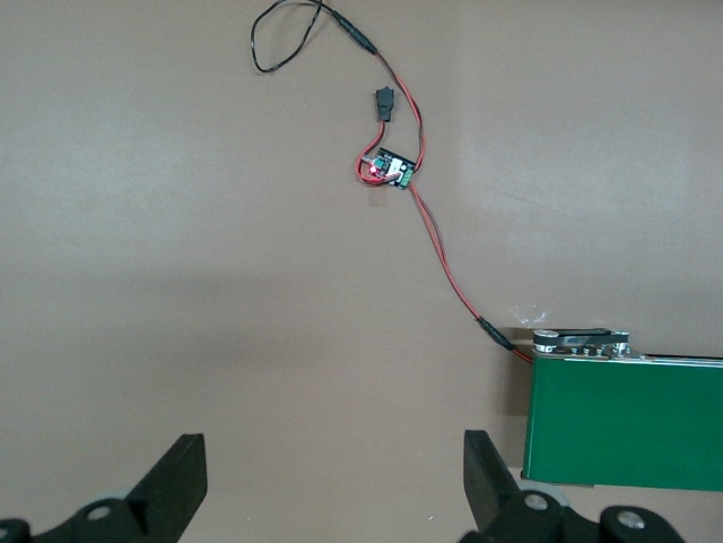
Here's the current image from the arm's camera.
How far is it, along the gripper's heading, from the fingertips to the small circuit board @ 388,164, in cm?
38.1 centimetres.
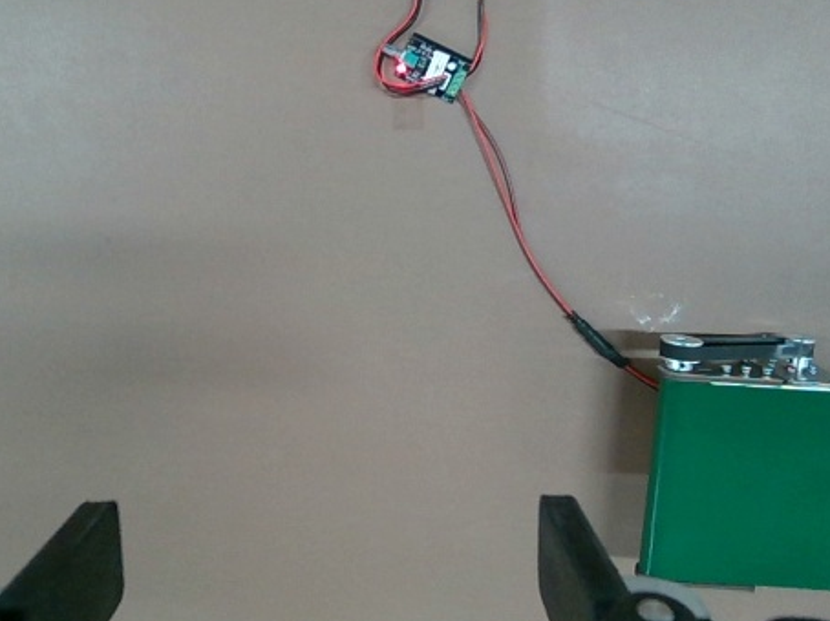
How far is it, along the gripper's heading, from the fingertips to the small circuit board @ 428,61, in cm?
37.3 centimetres.
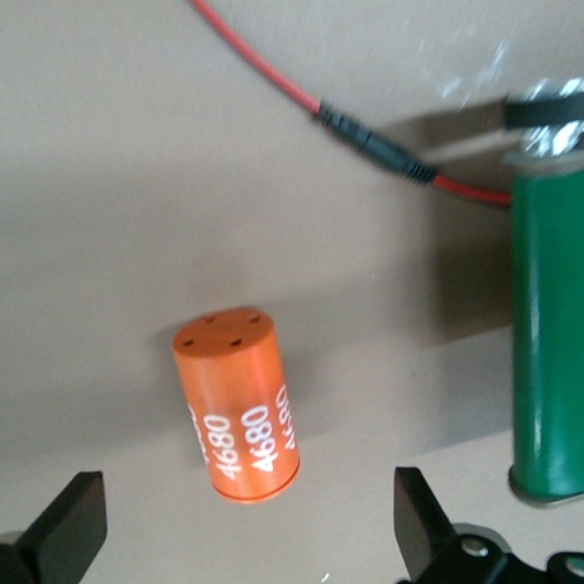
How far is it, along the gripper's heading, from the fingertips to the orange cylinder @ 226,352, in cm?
3.8 centimetres.
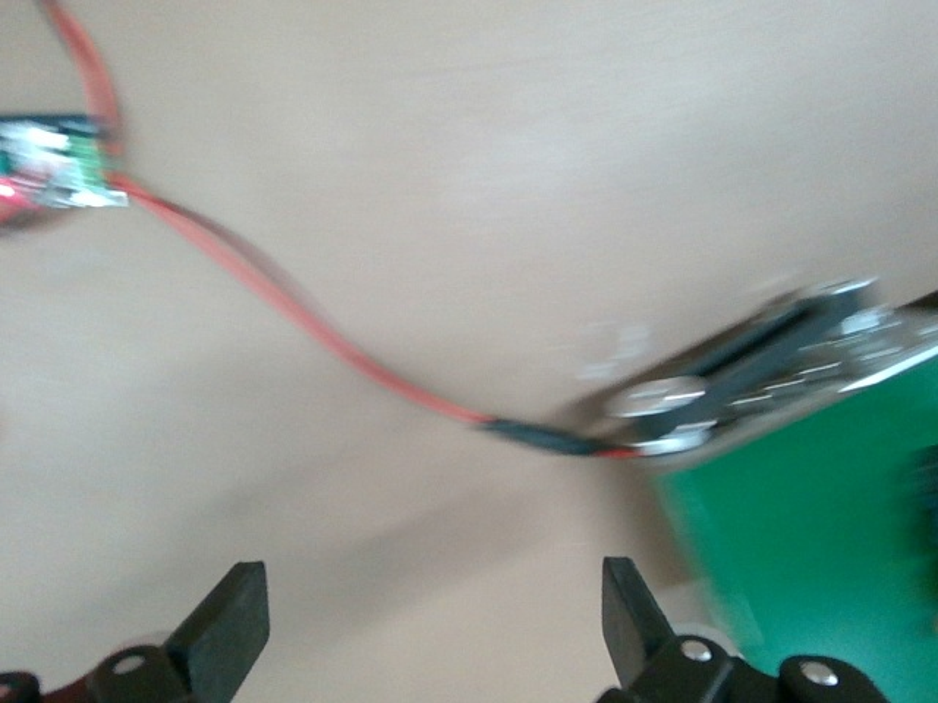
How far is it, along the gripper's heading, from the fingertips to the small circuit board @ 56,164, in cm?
7.4 centimetres.
